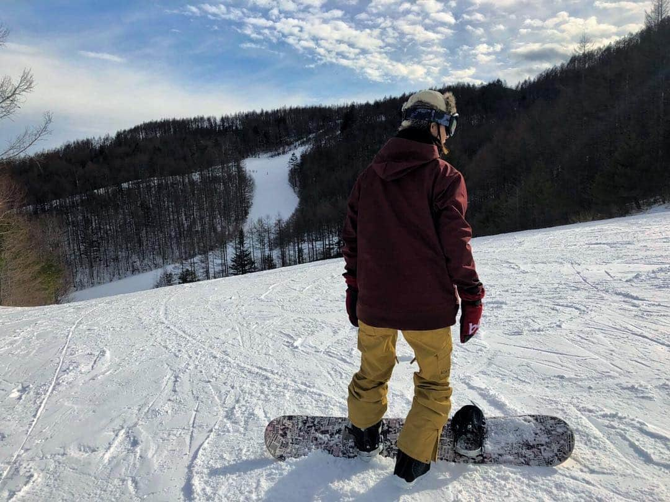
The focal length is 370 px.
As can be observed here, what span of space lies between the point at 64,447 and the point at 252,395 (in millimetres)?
1149

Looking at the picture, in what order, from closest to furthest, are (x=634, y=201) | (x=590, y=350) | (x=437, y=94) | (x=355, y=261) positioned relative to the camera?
1. (x=437, y=94)
2. (x=355, y=261)
3. (x=590, y=350)
4. (x=634, y=201)

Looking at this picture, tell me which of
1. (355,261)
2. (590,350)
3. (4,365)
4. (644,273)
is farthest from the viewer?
(644,273)

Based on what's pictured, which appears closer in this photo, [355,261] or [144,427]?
[355,261]

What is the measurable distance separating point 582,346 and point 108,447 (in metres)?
3.60

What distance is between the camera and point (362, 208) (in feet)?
6.06

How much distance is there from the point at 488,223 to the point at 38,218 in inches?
2614

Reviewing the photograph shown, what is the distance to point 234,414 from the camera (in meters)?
2.49

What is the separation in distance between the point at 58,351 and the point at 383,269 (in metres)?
4.02

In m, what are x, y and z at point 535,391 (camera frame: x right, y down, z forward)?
(1.38, 0.97, 2.55)

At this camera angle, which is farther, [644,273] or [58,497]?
[644,273]

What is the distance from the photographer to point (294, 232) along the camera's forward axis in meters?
55.0

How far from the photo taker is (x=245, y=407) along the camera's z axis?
2.58m

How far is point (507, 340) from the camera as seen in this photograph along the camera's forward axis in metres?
3.45

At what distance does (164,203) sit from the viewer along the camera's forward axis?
6975cm

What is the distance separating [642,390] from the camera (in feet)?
7.83

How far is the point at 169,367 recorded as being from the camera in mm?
3393

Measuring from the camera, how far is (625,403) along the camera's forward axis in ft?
7.45

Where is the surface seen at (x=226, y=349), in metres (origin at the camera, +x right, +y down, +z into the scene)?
(-1.12, 1.01, 3.81)

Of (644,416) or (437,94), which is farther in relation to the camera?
(644,416)

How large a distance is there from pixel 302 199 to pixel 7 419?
70659 millimetres

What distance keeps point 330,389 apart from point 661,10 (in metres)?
55.9

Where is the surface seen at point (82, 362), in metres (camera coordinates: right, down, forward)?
(-2.48, 1.10, 3.63)
